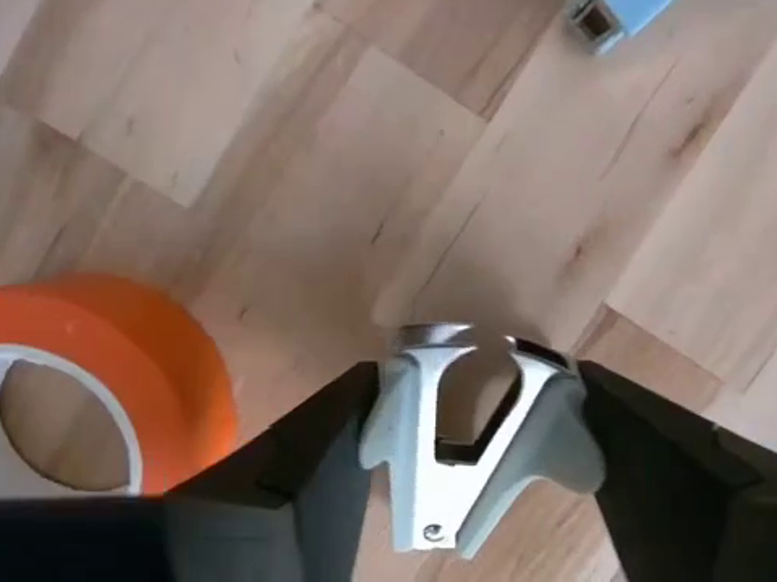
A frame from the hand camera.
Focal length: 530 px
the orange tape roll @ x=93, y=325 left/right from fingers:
left by 0.069 metres
